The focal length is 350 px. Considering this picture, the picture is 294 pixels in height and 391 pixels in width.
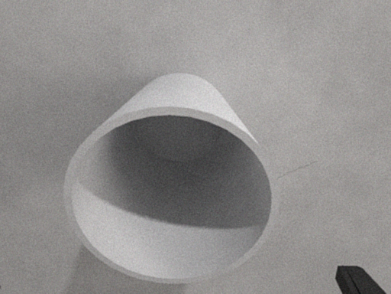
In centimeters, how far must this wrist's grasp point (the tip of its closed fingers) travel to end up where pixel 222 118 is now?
5.4

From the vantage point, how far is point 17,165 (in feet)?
0.729

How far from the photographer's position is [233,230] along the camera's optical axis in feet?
0.518

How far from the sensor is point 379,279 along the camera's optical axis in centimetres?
26.9

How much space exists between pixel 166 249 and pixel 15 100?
12.3 centimetres

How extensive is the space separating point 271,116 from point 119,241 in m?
0.112

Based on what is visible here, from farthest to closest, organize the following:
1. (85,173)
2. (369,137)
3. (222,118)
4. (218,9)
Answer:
(369,137)
(218,9)
(85,173)
(222,118)

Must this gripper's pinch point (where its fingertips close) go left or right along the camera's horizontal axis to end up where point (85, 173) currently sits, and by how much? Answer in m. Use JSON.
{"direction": "left", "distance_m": 0.035}

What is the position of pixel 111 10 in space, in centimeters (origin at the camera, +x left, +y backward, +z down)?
(4.3, -18.0, -7.0)

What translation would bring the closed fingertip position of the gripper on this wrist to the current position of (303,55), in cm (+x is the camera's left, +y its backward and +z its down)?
(-6.8, -7.9, -9.1)

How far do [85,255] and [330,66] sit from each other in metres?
0.208

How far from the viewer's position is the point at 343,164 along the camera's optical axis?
0.729ft

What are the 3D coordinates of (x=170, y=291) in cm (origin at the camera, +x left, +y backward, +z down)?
(1.9, -27.5, 11.3)

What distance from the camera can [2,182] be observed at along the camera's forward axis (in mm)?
228

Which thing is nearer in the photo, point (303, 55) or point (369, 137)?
point (303, 55)

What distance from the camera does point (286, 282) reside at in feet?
0.888

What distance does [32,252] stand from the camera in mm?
256

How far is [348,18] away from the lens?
7.17 inches

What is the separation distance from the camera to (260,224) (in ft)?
0.467

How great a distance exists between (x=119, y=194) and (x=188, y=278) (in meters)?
0.052

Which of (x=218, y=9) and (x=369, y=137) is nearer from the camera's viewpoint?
(x=218, y=9)

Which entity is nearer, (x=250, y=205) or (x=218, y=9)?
(x=250, y=205)

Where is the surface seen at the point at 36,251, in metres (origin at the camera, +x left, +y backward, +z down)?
(0.116, -0.255, 0.076)

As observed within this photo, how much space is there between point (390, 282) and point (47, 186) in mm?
263

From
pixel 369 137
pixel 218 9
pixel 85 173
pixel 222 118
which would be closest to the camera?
pixel 222 118
